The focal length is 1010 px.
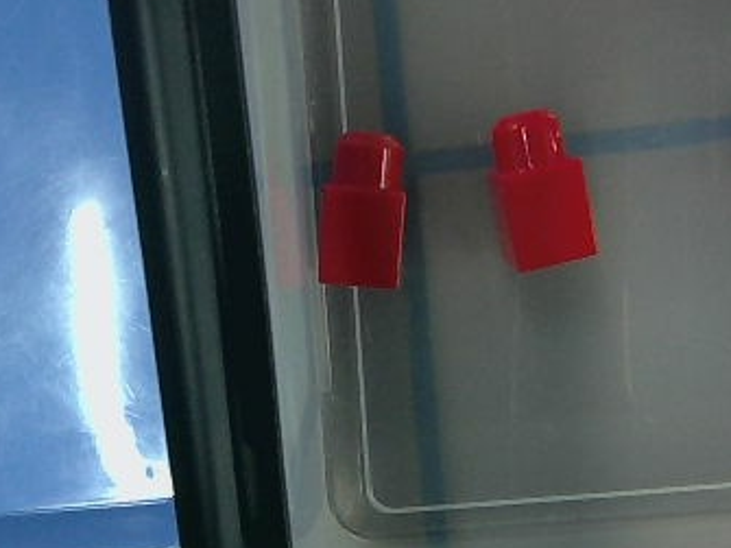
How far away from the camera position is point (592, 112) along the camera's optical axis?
41.3cm

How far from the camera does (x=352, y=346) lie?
1.378ft

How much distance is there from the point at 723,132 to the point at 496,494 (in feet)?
0.575

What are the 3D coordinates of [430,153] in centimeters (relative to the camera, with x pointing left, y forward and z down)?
(-2.6, 41.1, -4.8)

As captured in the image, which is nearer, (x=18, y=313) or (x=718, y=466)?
(x=18, y=313)

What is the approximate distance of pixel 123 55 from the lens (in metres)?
0.228

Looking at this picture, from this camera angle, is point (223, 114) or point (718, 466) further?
point (718, 466)

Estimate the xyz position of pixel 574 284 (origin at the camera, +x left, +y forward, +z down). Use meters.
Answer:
(-0.086, 0.423, 0.005)

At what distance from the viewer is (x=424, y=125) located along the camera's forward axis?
0.409m

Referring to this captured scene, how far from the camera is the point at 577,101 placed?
1.350 feet

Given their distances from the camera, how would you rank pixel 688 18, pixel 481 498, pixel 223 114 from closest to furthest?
pixel 223 114, pixel 688 18, pixel 481 498

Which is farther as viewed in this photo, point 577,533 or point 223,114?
point 577,533

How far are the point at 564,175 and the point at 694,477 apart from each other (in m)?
0.154

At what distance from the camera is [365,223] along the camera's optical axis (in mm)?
377

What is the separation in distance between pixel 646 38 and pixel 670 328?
4.65 inches

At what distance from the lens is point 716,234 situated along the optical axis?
0.423 metres

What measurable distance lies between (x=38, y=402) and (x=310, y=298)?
124 mm

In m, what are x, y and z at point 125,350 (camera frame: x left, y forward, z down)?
(0.100, 0.416, 0.032)

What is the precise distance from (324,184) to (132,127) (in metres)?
0.181

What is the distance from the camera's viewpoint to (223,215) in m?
0.232

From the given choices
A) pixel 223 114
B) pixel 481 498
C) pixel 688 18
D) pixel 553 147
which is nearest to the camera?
pixel 223 114

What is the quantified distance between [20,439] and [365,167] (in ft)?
0.615

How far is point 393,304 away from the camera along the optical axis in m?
0.420
